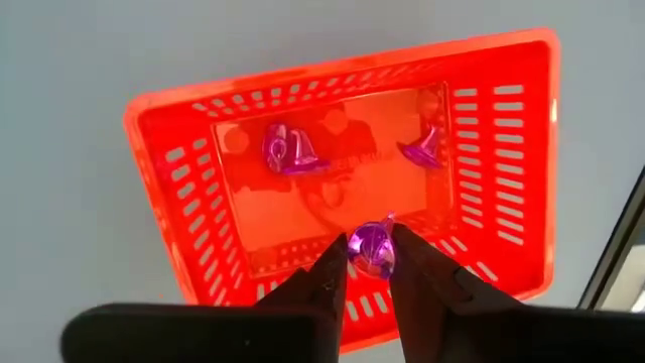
(1) To bring the tiny purple trinket @ <292, 159> to the small purple trinket @ <419, 151>, should the robot move it toward the left or the right side of the image?
Solution: Right.
(2) Is the width of the tiny purple trinket @ <292, 159> under 5 cm? True or false?
Solution: True.
